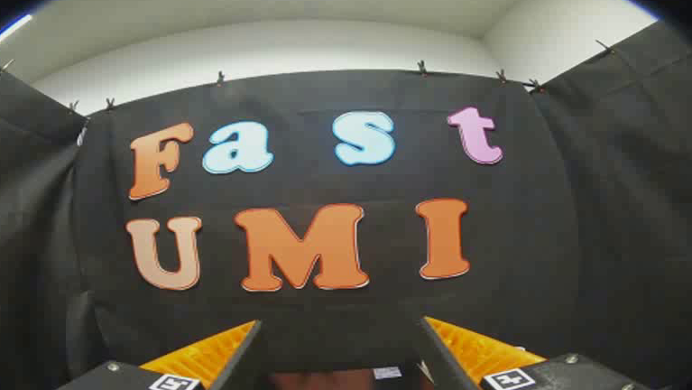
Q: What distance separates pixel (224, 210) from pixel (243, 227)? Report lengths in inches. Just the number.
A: 3.7
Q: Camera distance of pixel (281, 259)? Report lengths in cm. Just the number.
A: 88.9
